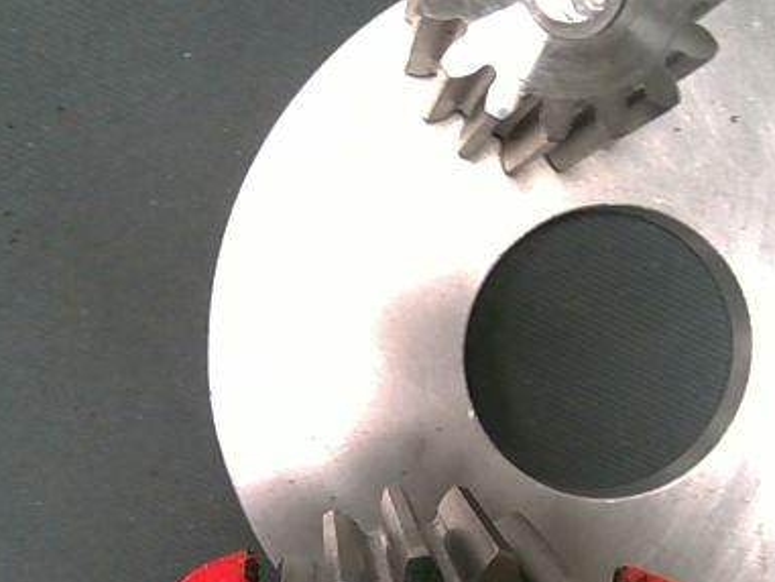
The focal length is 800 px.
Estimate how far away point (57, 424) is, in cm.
14.8
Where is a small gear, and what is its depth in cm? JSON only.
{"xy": [556, 9], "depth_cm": 11.0}
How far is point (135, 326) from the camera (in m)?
0.146
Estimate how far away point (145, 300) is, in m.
0.146
